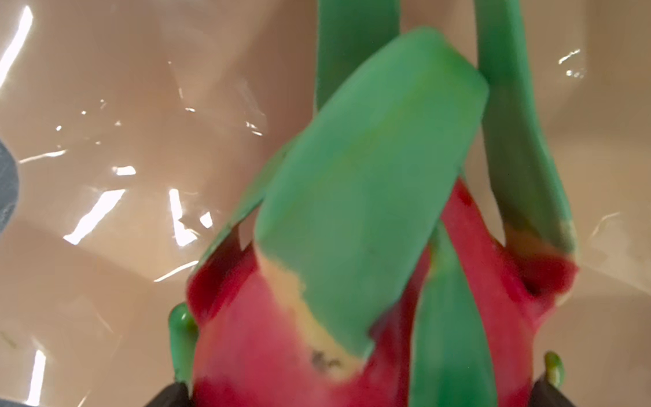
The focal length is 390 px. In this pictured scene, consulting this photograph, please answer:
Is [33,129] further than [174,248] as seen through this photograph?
No

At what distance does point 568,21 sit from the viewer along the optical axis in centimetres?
10.5

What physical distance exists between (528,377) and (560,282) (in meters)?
0.02

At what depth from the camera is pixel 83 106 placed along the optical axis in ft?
0.39

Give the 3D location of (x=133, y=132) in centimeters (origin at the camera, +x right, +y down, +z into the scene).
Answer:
(-6.2, -2.2, 13.3)

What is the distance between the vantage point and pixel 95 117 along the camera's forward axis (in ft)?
0.41

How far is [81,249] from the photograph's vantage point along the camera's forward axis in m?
0.14

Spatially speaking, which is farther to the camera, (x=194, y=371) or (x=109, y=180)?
(x=109, y=180)

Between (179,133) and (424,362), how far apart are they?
10.9 centimetres

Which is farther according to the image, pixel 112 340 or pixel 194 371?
pixel 112 340

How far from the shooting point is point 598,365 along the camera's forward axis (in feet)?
0.42

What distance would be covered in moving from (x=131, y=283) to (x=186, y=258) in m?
0.02

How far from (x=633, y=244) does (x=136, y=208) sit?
17.1 centimetres

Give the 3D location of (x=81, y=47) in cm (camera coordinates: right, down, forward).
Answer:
(-6.6, -4.0, 11.1)

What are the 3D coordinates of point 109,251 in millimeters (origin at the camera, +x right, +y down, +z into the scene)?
(-75, 15, 144)

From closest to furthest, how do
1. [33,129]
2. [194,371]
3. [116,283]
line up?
[194,371]
[33,129]
[116,283]

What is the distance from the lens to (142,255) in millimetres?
149

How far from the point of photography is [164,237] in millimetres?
148

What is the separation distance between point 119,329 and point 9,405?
0.17 metres

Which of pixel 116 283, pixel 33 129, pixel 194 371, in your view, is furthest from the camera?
pixel 116 283

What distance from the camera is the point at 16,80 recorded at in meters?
0.11

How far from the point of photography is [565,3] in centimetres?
10.4
